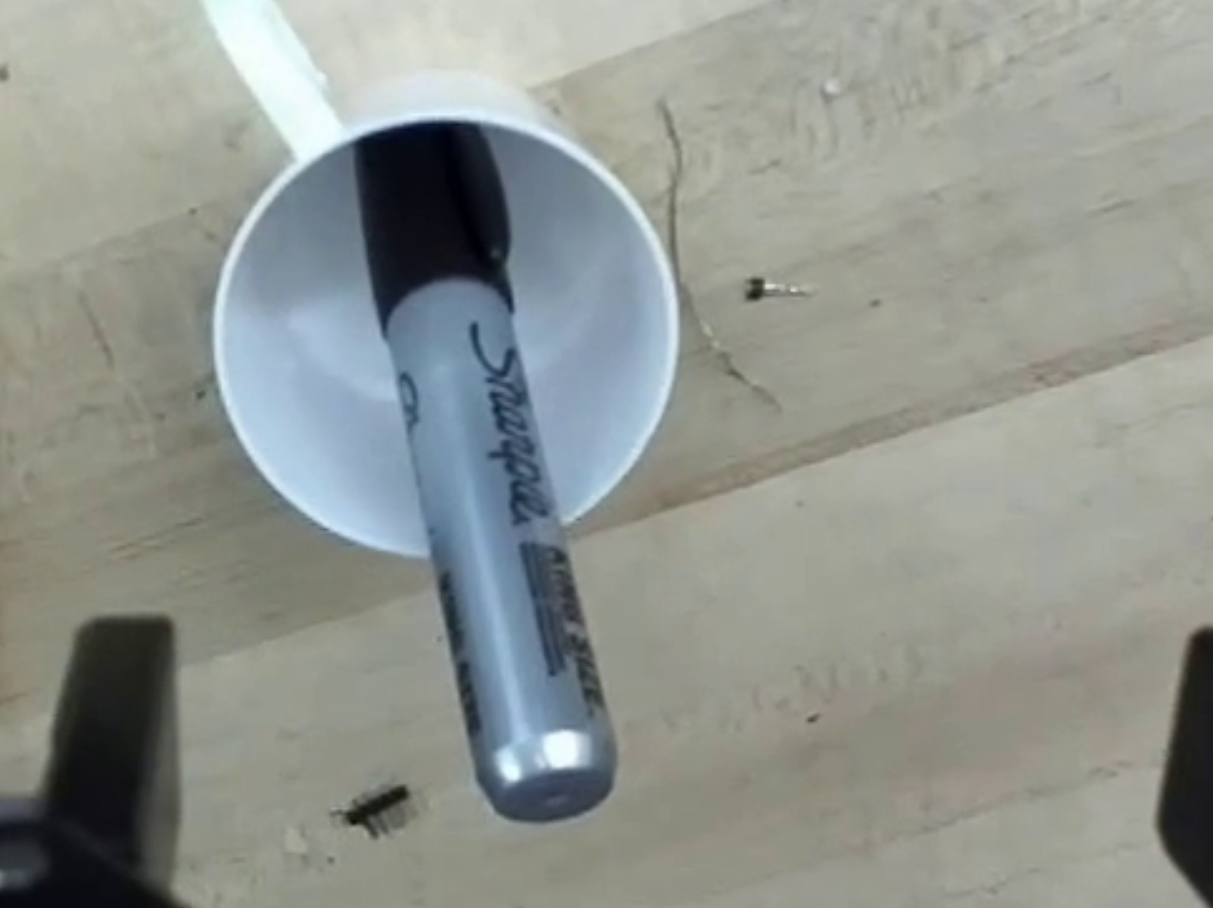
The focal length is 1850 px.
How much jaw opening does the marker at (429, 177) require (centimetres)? About 2.0 centimetres
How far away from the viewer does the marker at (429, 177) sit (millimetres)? About 316 millimetres
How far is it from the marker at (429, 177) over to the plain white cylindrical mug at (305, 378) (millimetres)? About 40 millimetres
